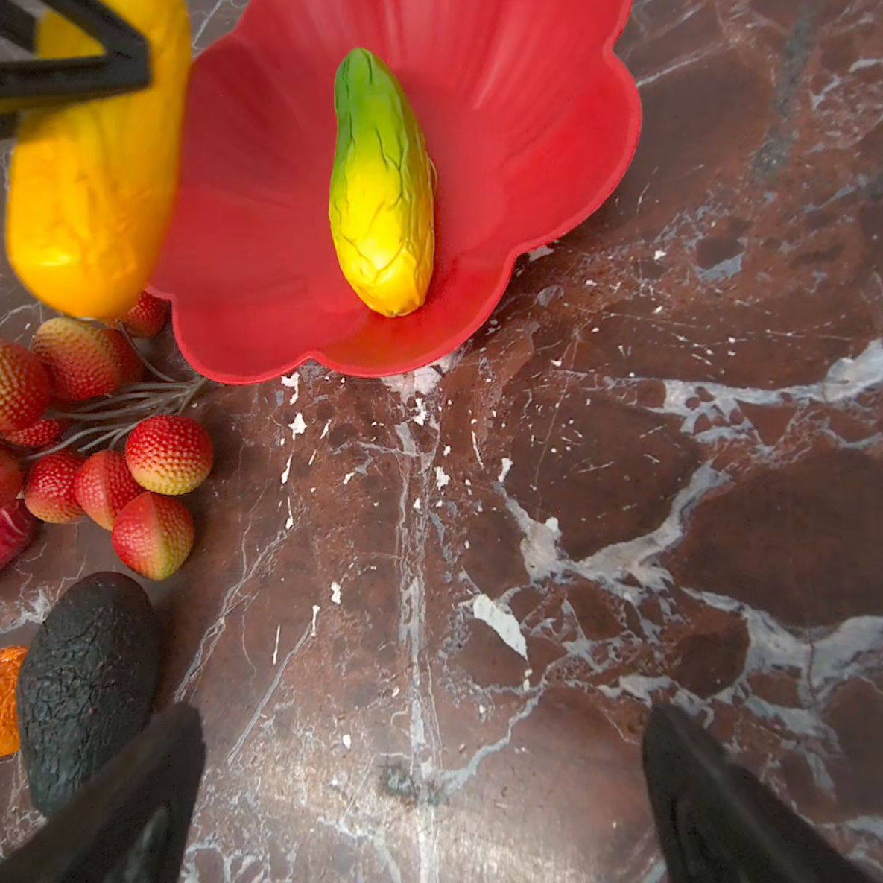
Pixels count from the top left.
The fruit bowl at pixel (518, 83), as compared with the marble at pixel (766, 483), is found further to the left in the image.
Which way the dark avocado at pixel (90, 667) moves to reach the marble at pixel (766, 483), left or right in the image: right.
Sliding the marble at pixel (766, 483) over to the fruit bowl at pixel (518, 83) would move it in the image in this vertical direction: up.
The way the marble at pixel (766, 483) must go, vertically in the frame, to land at the dark avocado at pixel (90, 667) is down.
